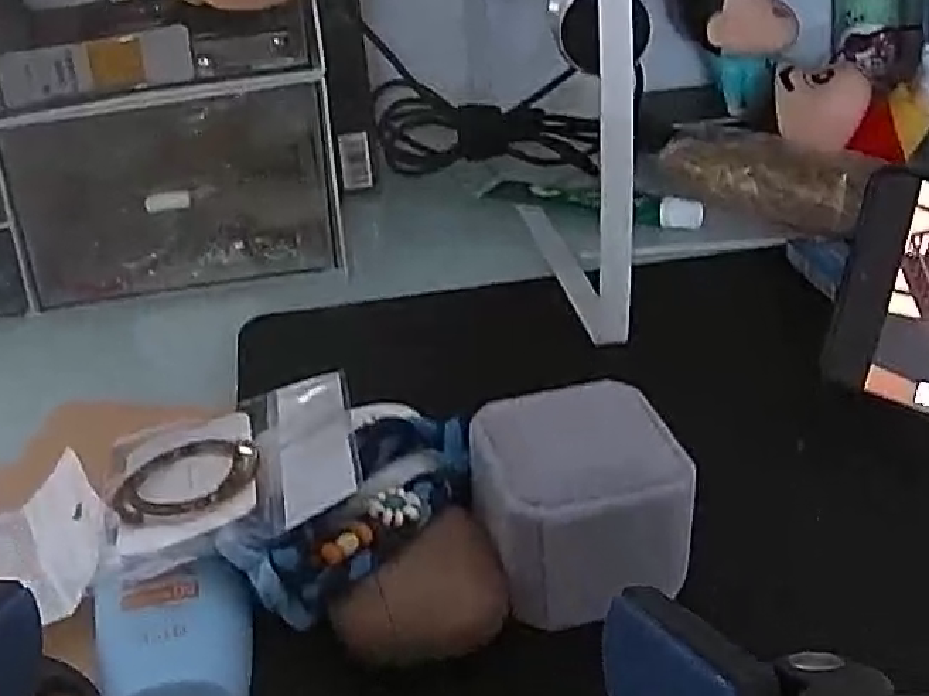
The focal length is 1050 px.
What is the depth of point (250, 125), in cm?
43.8
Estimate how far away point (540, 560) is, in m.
0.245
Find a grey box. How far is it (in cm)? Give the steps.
Position in the image: (583, 490)
Edge pixels: (485, 526), (695, 477)
Size in the image = sqrt((695 - 485)^2 + (526 - 477)^2) = 216 px
Actual size ≈ 5.3 cm
Depth = focal length * actual size / size in the image = 1050 * 5.3 / 216 = 25.8 cm
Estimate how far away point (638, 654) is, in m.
0.114
